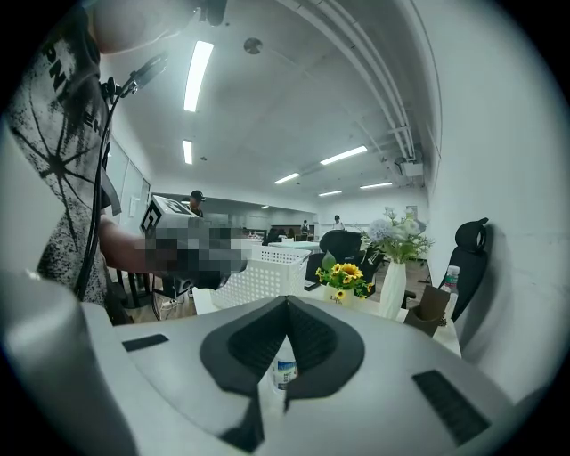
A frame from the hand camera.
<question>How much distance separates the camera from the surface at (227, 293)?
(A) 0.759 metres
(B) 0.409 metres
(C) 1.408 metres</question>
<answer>B</answer>
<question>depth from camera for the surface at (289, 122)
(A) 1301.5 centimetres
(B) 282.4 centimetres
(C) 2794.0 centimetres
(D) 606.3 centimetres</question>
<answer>B</answer>
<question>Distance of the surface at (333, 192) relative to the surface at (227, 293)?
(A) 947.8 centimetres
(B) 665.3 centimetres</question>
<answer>B</answer>
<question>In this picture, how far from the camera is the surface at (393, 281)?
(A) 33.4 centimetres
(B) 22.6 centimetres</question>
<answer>A</answer>
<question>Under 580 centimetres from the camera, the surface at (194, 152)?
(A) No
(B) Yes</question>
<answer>B</answer>
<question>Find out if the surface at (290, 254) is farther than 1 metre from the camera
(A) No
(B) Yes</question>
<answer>A</answer>
